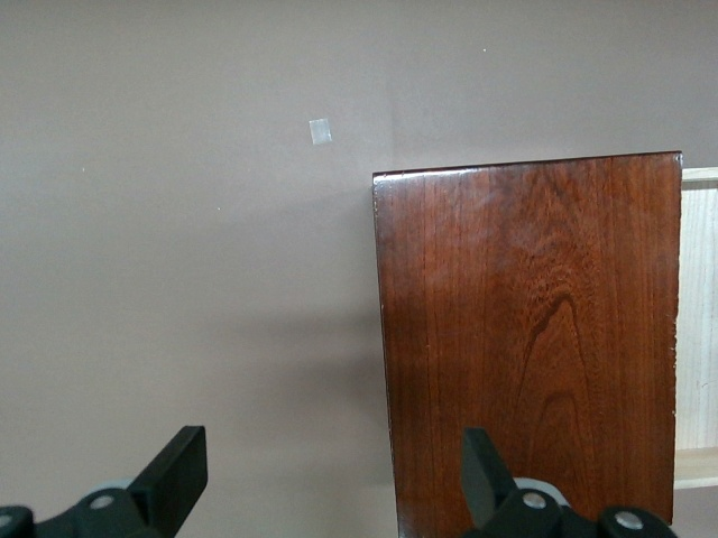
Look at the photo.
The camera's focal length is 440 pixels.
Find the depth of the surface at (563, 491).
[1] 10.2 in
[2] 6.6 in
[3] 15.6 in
3
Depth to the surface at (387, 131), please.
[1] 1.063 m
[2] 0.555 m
2
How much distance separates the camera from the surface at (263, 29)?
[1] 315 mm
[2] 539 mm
2
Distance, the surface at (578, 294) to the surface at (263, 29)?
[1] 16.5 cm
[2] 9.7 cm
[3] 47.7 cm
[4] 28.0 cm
3
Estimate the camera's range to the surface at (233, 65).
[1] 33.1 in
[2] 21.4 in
2
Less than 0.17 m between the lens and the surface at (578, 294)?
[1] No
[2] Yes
1
